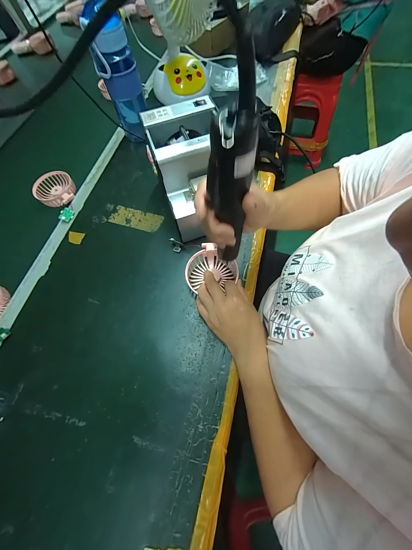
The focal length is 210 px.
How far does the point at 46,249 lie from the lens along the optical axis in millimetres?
430

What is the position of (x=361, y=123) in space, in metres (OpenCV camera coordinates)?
(0.965, -0.938, 1.303)

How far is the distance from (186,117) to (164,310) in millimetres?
322

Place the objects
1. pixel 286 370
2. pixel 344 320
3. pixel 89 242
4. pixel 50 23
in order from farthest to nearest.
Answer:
pixel 50 23 → pixel 89 242 → pixel 286 370 → pixel 344 320

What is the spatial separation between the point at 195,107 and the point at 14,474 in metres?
0.599

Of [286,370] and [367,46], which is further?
[367,46]

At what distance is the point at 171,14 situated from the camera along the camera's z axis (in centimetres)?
39.2

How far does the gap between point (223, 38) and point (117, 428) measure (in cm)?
100.0

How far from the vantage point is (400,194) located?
0.700 ft

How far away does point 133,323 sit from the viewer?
36.3cm

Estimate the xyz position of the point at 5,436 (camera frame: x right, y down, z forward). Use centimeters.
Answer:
(-29.2, 23.4, 30.5)

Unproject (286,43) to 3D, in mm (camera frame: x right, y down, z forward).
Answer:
(261, -751, 680)

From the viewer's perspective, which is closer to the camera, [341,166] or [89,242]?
[341,166]

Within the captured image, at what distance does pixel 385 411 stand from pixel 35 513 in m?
0.426

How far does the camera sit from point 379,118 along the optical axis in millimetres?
1541

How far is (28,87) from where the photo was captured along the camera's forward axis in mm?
803

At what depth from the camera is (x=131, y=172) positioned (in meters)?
0.495

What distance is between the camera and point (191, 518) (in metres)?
0.260

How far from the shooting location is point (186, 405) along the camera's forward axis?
310 millimetres

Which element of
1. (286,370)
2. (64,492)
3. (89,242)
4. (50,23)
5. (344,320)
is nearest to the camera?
(344,320)

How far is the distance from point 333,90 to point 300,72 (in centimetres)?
22.2

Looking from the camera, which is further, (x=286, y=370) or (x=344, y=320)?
(x=286, y=370)

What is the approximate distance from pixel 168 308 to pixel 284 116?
1.876 feet
